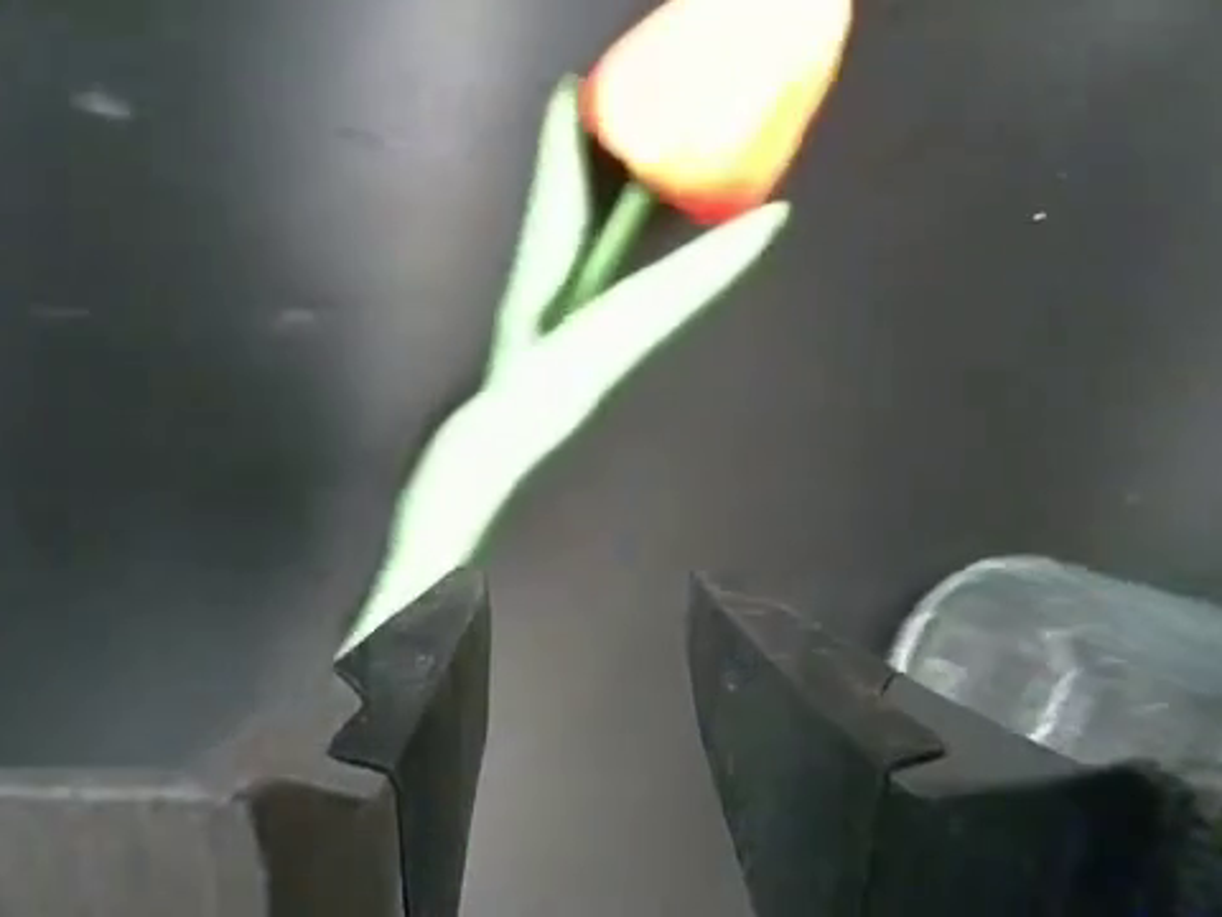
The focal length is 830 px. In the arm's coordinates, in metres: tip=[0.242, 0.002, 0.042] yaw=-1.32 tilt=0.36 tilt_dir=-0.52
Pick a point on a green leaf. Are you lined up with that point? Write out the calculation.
Green leaf: at (535, 403)
Where the gripper would land: (510, 541)
Error right in the picture: about 0.003 m
Error up in the picture: about 0.026 m
Picture right, in the arm's axes = (cos(yaw), sin(yaw)) = (cos(-1.32), sin(-1.32)) = (0.248, -0.969)
Picture up, in the arm's axes = (-sin(yaw), cos(yaw)) = (0.969, 0.248)
Move = error right * picture right + error up * picture up = 0.003 * (0.248, -0.969) + 0.026 * (0.969, 0.248) = (0.026, 0.004) m
Goal = tip + move = (0.242, 0.002) + (0.026, 0.004) = (0.268, 0.006) m
Distance to move = sqrt(0.026^2 + 0.004^2) = 0.026 m
Lined up (within 0.02 m)? 0.026 >= 0.02, so no
